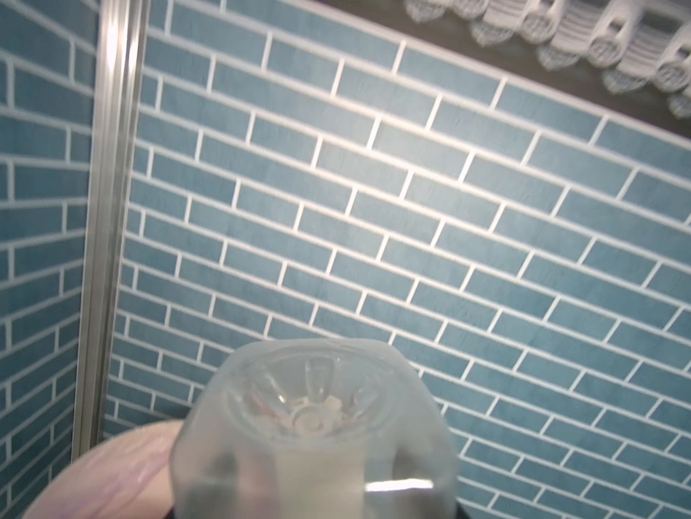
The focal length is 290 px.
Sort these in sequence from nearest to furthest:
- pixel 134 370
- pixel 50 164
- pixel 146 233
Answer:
pixel 50 164 < pixel 146 233 < pixel 134 370

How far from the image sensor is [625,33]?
0.37 meters

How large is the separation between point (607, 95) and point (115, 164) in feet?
2.00

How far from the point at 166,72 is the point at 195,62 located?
0.04 metres

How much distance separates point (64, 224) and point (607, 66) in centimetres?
67.0

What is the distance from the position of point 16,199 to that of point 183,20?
27.1 cm

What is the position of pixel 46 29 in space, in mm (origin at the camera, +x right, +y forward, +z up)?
(-296, 273, 213)

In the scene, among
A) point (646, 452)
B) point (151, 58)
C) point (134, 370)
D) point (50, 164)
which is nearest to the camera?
point (50, 164)

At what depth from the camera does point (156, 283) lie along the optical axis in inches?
16.76

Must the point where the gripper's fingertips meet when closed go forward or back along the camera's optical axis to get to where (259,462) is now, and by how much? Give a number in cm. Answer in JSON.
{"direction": "back", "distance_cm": 2.3}

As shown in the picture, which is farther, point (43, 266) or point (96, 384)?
point (96, 384)

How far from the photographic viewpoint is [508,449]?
19.52 inches

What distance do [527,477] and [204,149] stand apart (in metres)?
0.71

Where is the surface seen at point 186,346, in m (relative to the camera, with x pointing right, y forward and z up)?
(-0.266, 0.448, -0.135)

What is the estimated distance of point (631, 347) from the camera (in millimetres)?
460

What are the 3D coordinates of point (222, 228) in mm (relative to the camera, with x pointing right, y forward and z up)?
(-182, 412, 41)

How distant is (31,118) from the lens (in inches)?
10.76

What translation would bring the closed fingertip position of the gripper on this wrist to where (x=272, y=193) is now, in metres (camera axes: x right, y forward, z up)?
(-0.094, 0.315, 0.142)

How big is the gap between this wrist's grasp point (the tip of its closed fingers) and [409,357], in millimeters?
396

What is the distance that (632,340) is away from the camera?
1.500ft

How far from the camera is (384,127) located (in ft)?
1.28

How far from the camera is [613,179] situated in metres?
0.41

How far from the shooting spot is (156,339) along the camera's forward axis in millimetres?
444

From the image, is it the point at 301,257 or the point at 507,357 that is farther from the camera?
the point at 507,357

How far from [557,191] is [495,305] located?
0.506 ft

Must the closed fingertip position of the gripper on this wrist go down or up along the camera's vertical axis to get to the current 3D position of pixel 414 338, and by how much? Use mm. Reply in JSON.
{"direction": "down", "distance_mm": 57}
